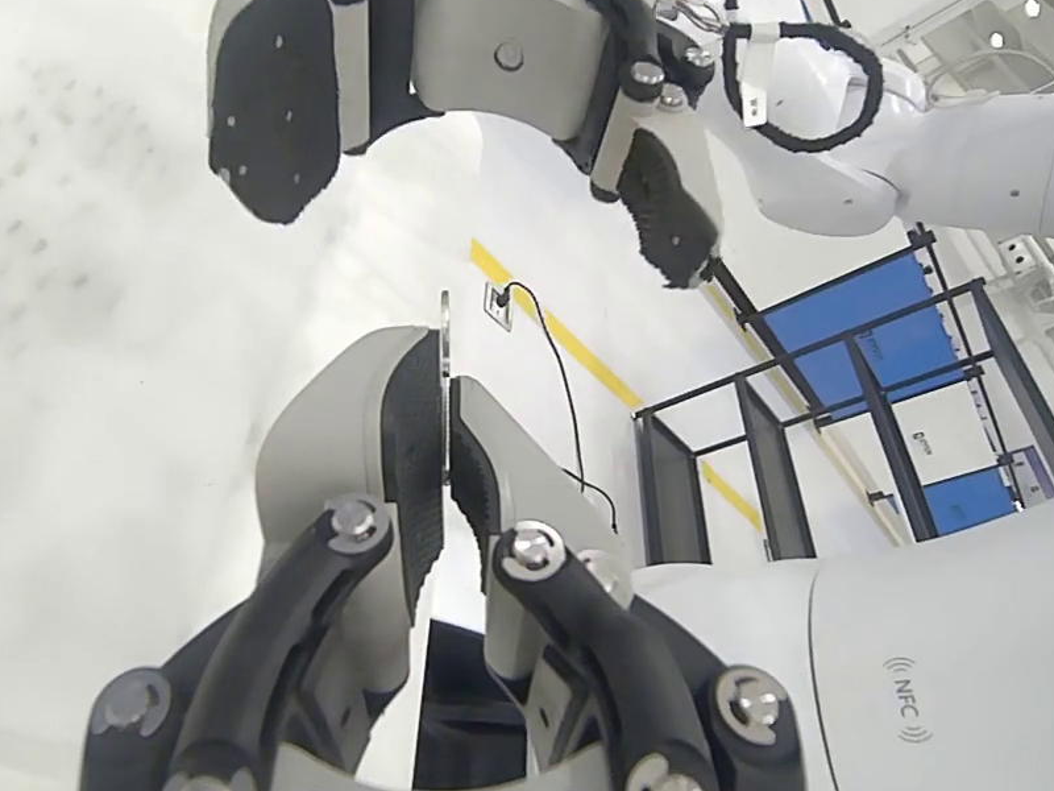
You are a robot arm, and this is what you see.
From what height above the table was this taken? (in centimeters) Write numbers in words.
twenty-two centimetres
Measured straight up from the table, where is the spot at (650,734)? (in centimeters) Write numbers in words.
nineteen centimetres
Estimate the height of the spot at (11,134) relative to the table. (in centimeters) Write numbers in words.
zero centimetres
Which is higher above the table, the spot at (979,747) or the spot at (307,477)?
the spot at (979,747)
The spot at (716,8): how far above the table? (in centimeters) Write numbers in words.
twenty-two centimetres
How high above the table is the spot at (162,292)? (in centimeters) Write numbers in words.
zero centimetres
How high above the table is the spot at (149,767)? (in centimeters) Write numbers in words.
fourteen centimetres
